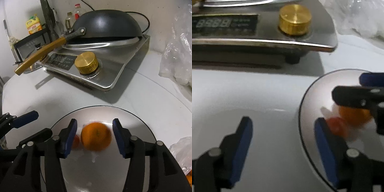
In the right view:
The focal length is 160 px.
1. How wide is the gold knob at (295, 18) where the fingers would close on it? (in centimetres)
It's about 3.6 centimetres across.
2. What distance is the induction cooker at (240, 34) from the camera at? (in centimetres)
It's roughly 19.0 centimetres from the lens.
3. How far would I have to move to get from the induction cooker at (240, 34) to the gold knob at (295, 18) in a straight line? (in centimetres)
My estimate is 6.8 centimetres.
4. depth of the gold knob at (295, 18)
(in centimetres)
About 17.5 centimetres from the camera.
